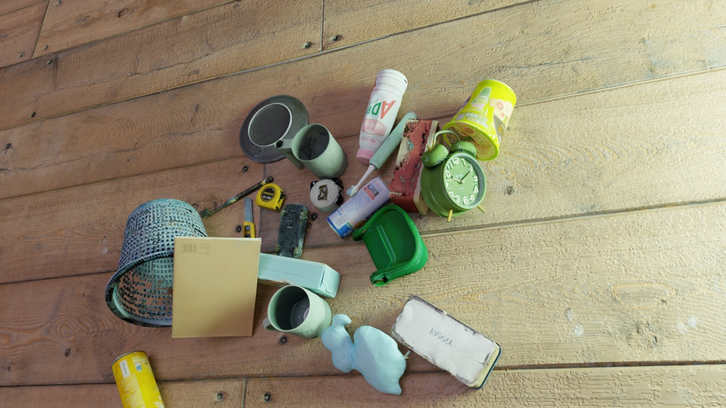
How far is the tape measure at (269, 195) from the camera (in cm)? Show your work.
Edge pixels: (257, 193), (284, 200)
Physical size across the view ≈ 5.9 cm
Size in the image = sqrt((284 - 257)^2 + (200 - 193)^2) = 28 px
Focal length ≈ 520 px
Distance = focal length * physical size / size in the image = 520 * 5.9 / 28 = 109.6 cm
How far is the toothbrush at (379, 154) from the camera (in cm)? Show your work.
Edge pixels: (414, 113), (350, 196)
Physical size across the view ≈ 20.9 cm
Size in the image = sqrt((414 - 350)^2 + (196 - 113)^2) = 105 px
Distance = focal length * physical size / size in the image = 520 * 20.9 / 105 = 103.5 cm
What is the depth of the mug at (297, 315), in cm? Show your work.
Edge pixels: (268, 304), (332, 318)
Physical size across the view ≈ 11.8 cm
Size in the image = sqrt((332 - 268)^2 + (318 - 304)^2) = 66 px
Distance = focal length * physical size / size in the image = 520 * 11.8 / 66 = 93.0 cm
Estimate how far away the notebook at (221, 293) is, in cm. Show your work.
Edge pixels: (216, 237), (216, 336)
Physical size across the view ≈ 18.3 cm
Size in the image = 336 - 237 = 99 px
Distance = focal length * physical size / size in the image = 520 * 18.3 / 99 = 96.1 cm
